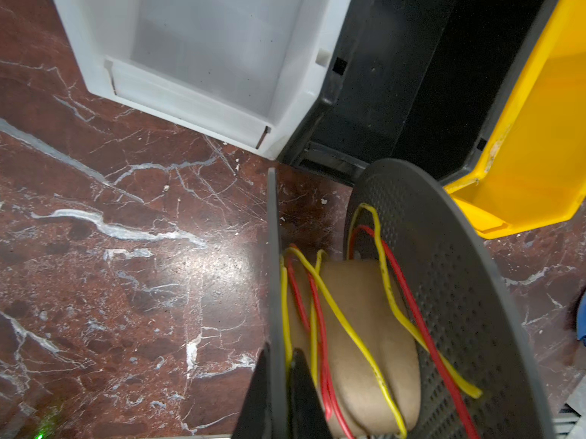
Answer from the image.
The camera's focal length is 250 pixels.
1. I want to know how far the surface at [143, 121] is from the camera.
About 184 mm.
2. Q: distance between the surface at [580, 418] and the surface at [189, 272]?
Straight line: 838 mm.
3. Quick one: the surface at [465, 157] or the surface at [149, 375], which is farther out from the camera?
I think the surface at [149, 375].
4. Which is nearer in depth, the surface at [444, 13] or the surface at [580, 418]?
The surface at [444, 13] is nearer the lens.
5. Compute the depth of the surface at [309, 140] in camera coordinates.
Somewhere near 168 mm.
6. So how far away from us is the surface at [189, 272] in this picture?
Approximately 230 mm.
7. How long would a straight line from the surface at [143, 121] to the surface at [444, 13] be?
Looks like 254 mm.
